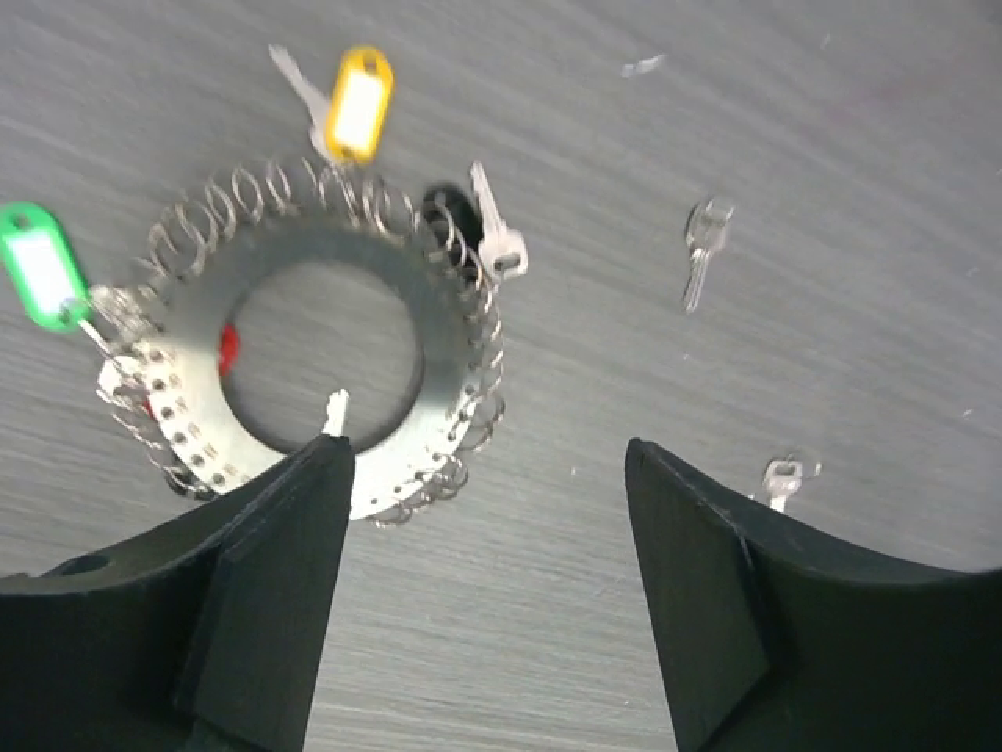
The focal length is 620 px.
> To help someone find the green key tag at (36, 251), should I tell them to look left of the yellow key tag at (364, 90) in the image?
Yes
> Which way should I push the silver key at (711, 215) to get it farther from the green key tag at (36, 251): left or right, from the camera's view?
Right
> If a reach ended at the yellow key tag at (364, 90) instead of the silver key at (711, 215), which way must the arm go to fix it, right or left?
Right
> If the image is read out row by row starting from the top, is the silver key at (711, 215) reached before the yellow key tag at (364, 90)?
No
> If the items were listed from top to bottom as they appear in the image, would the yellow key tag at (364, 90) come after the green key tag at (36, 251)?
No
